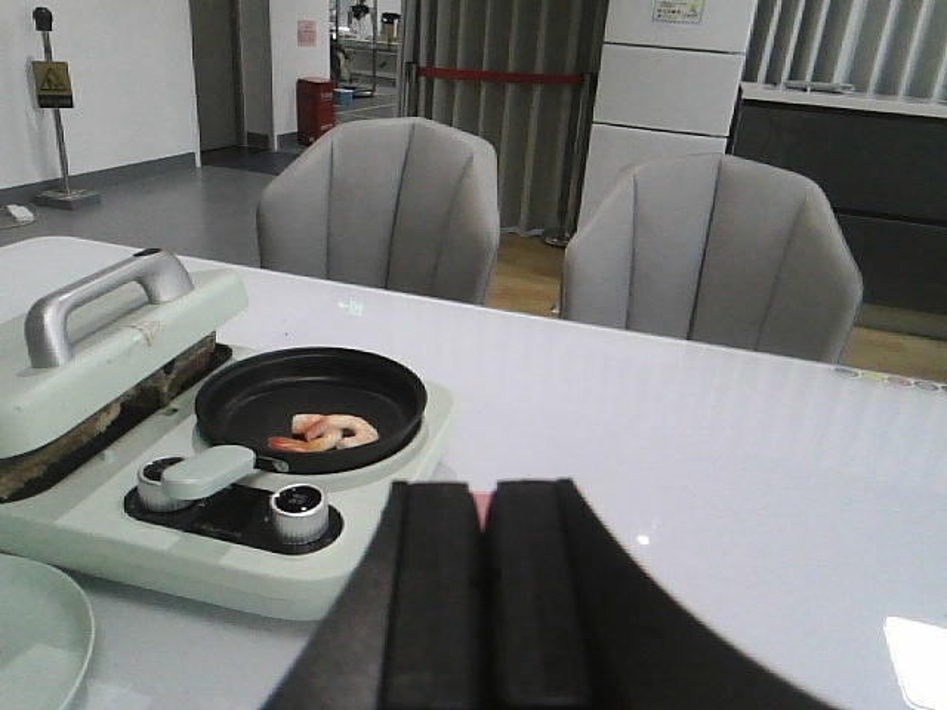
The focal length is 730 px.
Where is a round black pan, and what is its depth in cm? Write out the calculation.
Location: (247, 403)
Opposite edges: (196, 410), (422, 410)
Apparent size = 422 - 196 = 226 px
Physical size: about 15.8 cm
Distance from the camera = focal length * physical size / apparent size = 730 * 15.8 / 226 = 51.0 cm
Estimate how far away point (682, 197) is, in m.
1.293
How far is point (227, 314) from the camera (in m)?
0.581
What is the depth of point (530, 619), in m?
0.082
